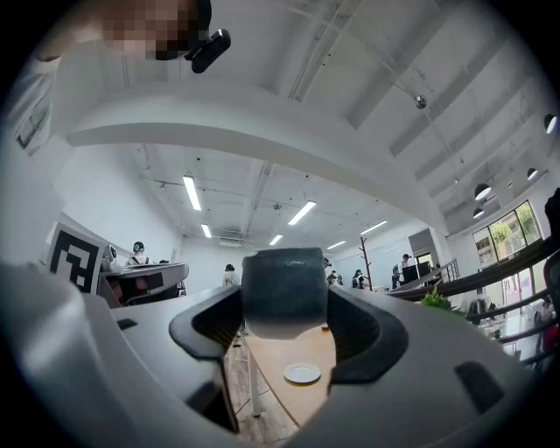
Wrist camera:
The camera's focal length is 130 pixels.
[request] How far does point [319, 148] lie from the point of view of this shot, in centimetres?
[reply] 117.9
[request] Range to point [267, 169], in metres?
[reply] 2.886
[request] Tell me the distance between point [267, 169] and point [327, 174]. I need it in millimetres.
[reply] 1958
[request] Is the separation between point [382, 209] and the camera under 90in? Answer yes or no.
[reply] No
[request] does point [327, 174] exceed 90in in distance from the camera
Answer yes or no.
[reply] No
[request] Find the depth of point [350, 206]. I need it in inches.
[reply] 176.0
